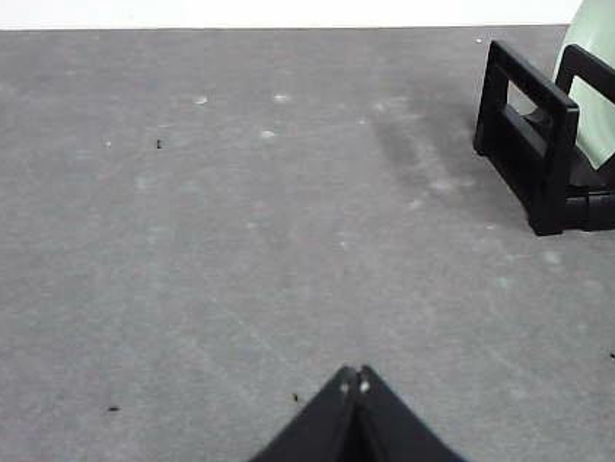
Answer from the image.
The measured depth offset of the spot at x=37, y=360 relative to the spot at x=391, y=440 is eight inches.
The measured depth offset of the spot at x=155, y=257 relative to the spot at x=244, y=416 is four inches.
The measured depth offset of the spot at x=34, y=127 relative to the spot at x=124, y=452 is nine inches.
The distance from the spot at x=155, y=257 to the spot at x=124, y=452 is five inches.
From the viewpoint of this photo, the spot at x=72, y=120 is twenty inches away.
